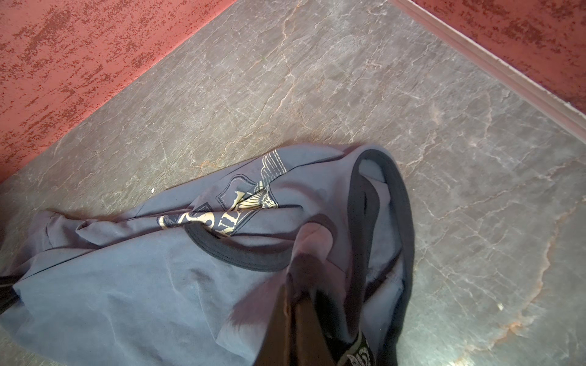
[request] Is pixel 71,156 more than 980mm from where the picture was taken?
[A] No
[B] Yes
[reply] A
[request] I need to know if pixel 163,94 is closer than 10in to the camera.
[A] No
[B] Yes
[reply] A
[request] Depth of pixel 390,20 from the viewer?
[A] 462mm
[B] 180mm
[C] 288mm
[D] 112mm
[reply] C
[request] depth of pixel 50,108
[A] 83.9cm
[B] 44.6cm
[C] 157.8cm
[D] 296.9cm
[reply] B
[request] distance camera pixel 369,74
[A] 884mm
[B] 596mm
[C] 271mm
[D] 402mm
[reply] C
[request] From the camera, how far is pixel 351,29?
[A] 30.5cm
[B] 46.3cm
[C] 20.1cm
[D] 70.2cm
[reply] A
